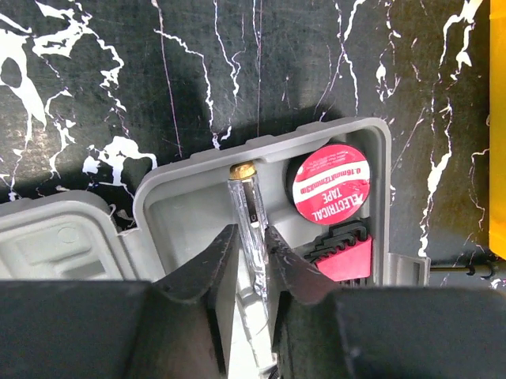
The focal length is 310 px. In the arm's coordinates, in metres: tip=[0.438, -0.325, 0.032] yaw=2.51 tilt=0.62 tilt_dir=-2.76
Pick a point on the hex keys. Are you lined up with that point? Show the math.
Hex keys: at (340, 253)
Where the gripper would land if lowered vertically: (247, 228)
Error right in the image ≈ 0.054 m
Error up in the image ≈ -0.021 m
Image right, in the arm's axes = (cos(yaw), sin(yaw)) = (cos(2.51), sin(2.51)) = (-0.807, 0.590)
Image up, in the arm's axes = (-sin(yaw), cos(yaw)) = (-0.590, -0.807)
Move = error right × image right + error up × image up = 0.054 × (-0.807, 0.590) + (-0.021) × (-0.590, -0.807) = (-0.031, 0.049) m
Target = tip + move = (0.438, -0.325) + (-0.031, 0.049) = (0.407, -0.276) m
Length of the move = √((-0.031)² + 0.049²) = 0.058 m
Lined up (within 0.02 m)? 0.058 ≥ 0.02, so no
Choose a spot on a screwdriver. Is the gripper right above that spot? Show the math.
Screwdriver: at (247, 201)
Where the gripper would land if lowered vertically: (247, 228)
Error right in the image ≈ -0.001 m
Error up in the image ≈ 0.015 m
Image right, in the arm's axes = (cos(yaw), sin(yaw)) = (cos(2.51), sin(2.51)) = (-0.807, 0.590)
Image up, in the arm's axes = (-sin(yaw), cos(yaw)) = (-0.590, -0.807)
Move = error right × image right + error up × image up = -0.001 × (-0.807, 0.590) + 0.015 × (-0.590, -0.807) = (-0.008, -0.013) m
Target = tip + move = (0.438, -0.325) + (-0.008, -0.013) = (0.430, -0.338) m
Length of the move = √((-0.008)² + (-0.013)²) = 0.015 m
Lined up (within 0.02 m)? 0.015 < 0.02, so yes
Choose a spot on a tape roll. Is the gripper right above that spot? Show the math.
Tape roll: at (331, 188)
Where the gripper would land if lowered vertically: (247, 228)
Error right in the image ≈ 0.040 m
Error up in the image ≈ 0.020 m
Image right, in the arm's axes = (cos(yaw), sin(yaw)) = (cos(2.51), sin(2.51)) = (-0.807, 0.590)
Image up, in the arm's axes = (-sin(yaw), cos(yaw)) = (-0.590, -0.807)
Move = error right × image right + error up × image up = 0.040 × (-0.807, 0.590) + 0.020 × (-0.590, -0.807) = (-0.044, 0.007) m
Target = tip + move = (0.438, -0.325) + (-0.044, 0.007) = (0.394, -0.318) m
Length of the move = √((-0.044)² + 0.007²) = 0.045 m
Lined up (within 0.02 m)? 0.045 ≥ 0.02, so no
